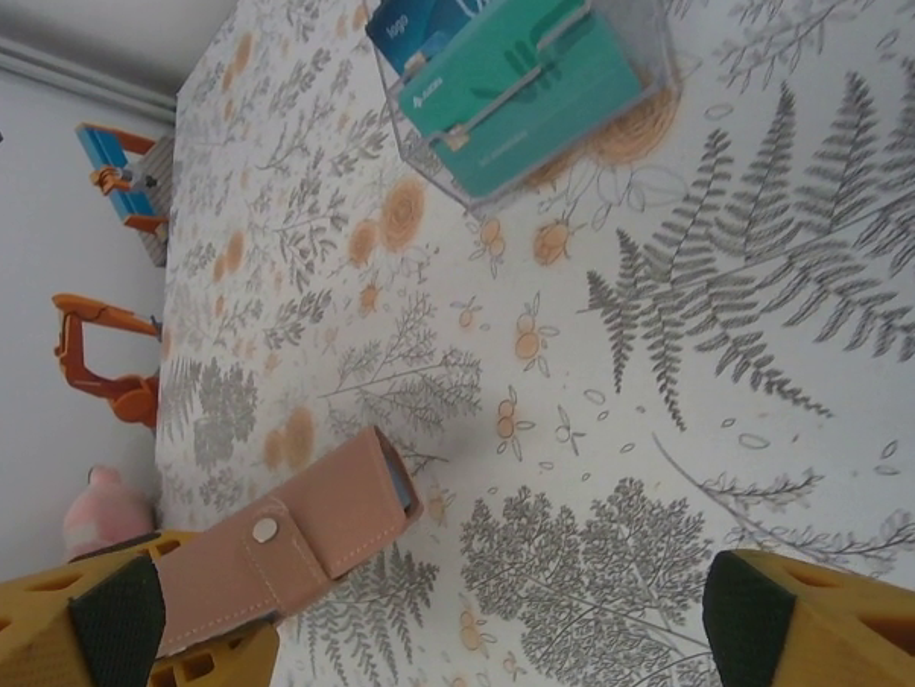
measured fingertip distance to the floral cloth at (x=643, y=371) (mm) = 145
